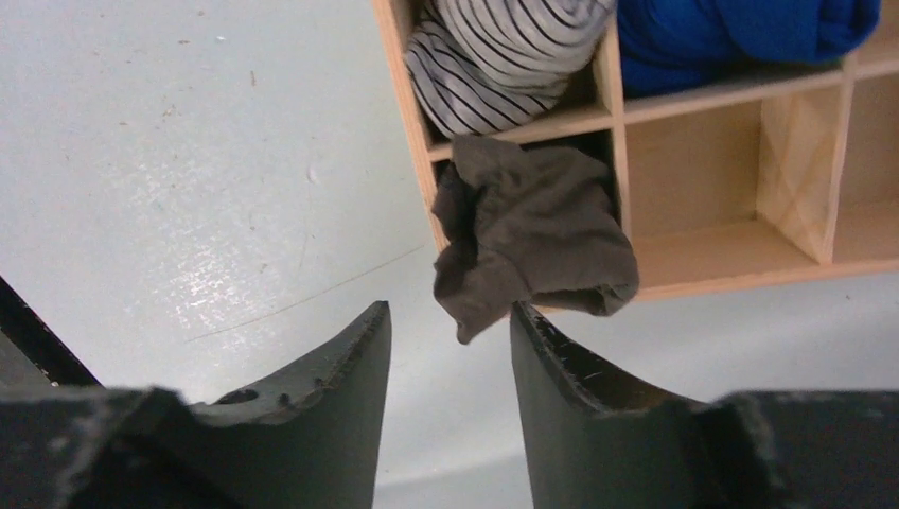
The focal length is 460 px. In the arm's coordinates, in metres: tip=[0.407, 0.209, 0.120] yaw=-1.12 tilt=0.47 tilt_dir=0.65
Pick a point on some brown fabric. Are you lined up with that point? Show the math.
Brown fabric: at (538, 249)
Going straight down, the gripper lands at: (462, 257)
Error right in the image ≈ 0.029 m
Error up in the image ≈ 0.008 m
Image right, in the arm's axes = (cos(yaw), sin(yaw)) = (cos(-1.12), sin(-1.12)) = (0.436, -0.900)
Image up, in the arm's axes = (-sin(yaw), cos(yaw)) = (0.900, 0.436)
Move = error right * image right + error up * image up = 0.029 * (0.436, -0.900) + 0.008 * (0.900, 0.436) = (0.020, -0.023) m
New position = tip + move = (0.407, 0.209) + (0.020, -0.023) = (0.427, 0.186) m
Distance to move = sqrt(0.020^2 + (-0.023)^2) = 0.030 m
Lined up (within 0.02 m)? 0.030 >= 0.02, so no
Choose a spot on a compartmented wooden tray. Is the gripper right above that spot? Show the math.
Compartmented wooden tray: at (754, 161)
Going straight down, the gripper lands at: (462, 257)
Error right in the image ≈ 0.134 m
Error up in the image ≈ 0.031 m
Image right, in the arm's axes = (cos(yaw), sin(yaw)) = (cos(-1.12), sin(-1.12)) = (0.436, -0.900)
Image up, in the arm's axes = (-sin(yaw), cos(yaw)) = (0.900, 0.436)
Move = error right * image right + error up * image up = 0.134 * (0.436, -0.900) + 0.031 * (0.900, 0.436) = (0.086, -0.107) m
New position = tip + move = (0.407, 0.209) + (0.086, -0.107) = (0.493, 0.102) m
Distance to move = sqrt(0.086^2 + (-0.107)^2) = 0.137 m
Lined up (within 0.02 m)? 0.137 >= 0.02, so no
